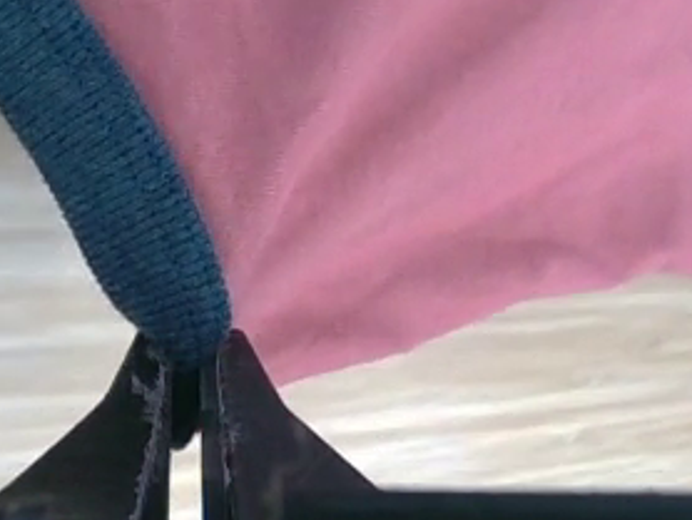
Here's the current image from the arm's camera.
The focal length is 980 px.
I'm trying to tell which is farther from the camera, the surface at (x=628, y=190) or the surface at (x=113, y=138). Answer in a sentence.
Given the surface at (x=628, y=190) and the surface at (x=113, y=138), the farther one from the lens is the surface at (x=628, y=190).
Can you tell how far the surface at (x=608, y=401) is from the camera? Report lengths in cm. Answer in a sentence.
The estimated depth of the surface at (x=608, y=401) from the camera is 32.0 cm.
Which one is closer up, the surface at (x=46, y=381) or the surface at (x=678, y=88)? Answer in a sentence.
Depth-wise, of the surface at (x=46, y=381) and the surface at (x=678, y=88), the nearer is the surface at (x=46, y=381).
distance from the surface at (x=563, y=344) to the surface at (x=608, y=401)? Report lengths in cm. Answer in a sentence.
Between the surface at (x=563, y=344) and the surface at (x=608, y=401), the distance is 3.6 cm.
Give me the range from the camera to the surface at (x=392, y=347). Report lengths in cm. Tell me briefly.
The scene depth at the surface at (x=392, y=347) is 25.4 cm.
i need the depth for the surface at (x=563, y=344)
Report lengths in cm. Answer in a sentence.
The z-distance from the camera to the surface at (x=563, y=344) is 29.7 cm.
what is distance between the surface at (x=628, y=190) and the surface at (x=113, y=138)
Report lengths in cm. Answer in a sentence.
Measured in 3D, the distance from the surface at (x=628, y=190) to the surface at (x=113, y=138) is 18.1 cm.
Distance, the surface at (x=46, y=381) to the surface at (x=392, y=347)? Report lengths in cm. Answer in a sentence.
distance from the surface at (x=46, y=381) to the surface at (x=392, y=347) is roughly 8.8 cm
